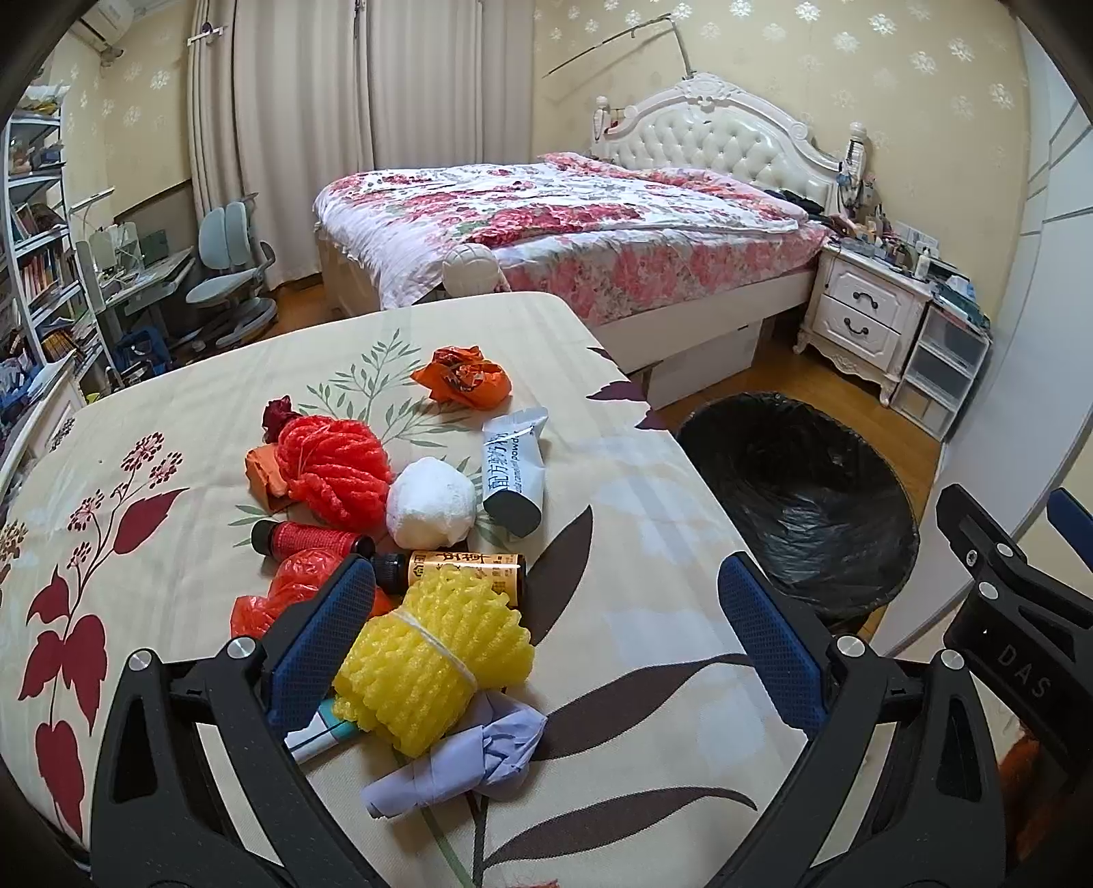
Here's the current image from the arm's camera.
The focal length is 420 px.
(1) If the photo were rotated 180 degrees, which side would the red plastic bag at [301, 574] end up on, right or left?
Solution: right
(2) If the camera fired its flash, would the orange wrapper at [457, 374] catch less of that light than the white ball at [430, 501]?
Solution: yes
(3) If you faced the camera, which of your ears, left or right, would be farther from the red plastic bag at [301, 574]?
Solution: left
